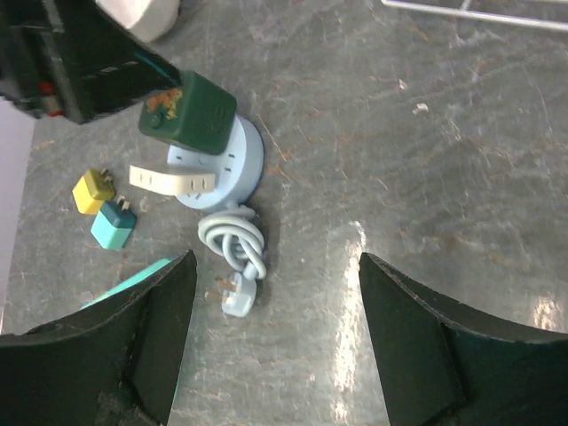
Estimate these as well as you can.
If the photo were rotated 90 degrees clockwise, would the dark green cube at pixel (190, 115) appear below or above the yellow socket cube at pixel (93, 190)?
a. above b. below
b.
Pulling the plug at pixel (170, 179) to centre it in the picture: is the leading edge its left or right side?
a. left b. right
b.
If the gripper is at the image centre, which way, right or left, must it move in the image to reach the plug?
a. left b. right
a.
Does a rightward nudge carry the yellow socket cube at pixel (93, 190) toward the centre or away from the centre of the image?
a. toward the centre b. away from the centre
a.
